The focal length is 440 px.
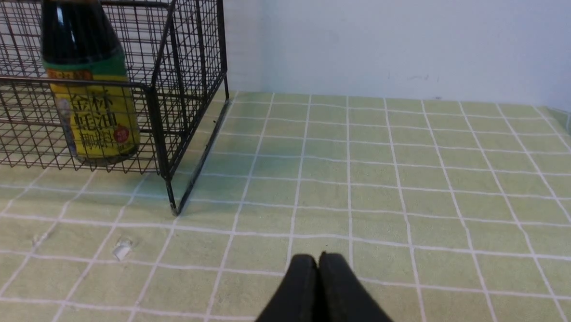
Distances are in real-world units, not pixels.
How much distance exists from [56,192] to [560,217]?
46.0 cm

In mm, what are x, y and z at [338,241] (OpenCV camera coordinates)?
(44, 66, 359)

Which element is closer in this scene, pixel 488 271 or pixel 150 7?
pixel 488 271

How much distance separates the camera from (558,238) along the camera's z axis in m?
0.364

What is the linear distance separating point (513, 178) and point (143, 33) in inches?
18.67

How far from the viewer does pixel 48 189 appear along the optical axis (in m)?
0.416

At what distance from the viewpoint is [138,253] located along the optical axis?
34.8 cm

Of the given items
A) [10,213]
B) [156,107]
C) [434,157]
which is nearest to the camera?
[156,107]

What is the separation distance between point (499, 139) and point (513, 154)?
32mm

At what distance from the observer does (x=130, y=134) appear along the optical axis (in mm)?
415

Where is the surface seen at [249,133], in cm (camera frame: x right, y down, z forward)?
(-4.1, -3.2, 50.8)

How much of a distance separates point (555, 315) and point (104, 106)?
0.385 meters

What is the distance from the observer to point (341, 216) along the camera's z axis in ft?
1.268

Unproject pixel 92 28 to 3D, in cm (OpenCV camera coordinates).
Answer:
(-15.1, -10.4, 35.6)

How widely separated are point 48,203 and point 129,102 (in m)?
0.115

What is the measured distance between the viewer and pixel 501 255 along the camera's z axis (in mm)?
346

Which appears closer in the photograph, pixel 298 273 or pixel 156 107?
pixel 298 273

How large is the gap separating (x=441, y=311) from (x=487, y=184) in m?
0.180

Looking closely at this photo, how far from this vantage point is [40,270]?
1.092 feet

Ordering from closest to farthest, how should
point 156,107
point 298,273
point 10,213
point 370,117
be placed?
point 298,273 → point 156,107 → point 10,213 → point 370,117

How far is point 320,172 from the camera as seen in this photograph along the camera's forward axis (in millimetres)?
445

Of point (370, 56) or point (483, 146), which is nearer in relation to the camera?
point (483, 146)

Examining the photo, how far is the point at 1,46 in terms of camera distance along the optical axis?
608 mm
